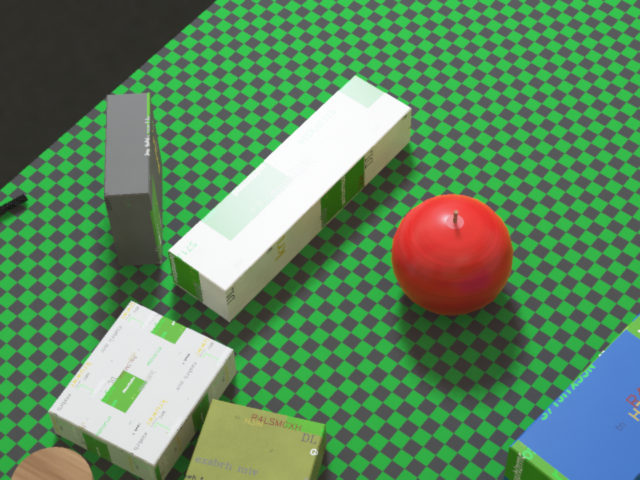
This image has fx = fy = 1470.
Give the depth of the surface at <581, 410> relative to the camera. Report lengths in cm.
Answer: 80.1
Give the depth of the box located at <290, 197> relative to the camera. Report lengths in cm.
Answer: 94.3
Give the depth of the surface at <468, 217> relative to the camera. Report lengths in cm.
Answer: 89.0
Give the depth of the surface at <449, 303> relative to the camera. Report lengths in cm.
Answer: 89.2
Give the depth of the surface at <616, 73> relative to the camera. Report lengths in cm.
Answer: 104.7
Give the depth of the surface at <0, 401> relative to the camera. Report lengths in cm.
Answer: 90.1
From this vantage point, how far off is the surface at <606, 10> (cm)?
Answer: 108.3
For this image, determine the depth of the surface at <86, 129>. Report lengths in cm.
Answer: 102.6
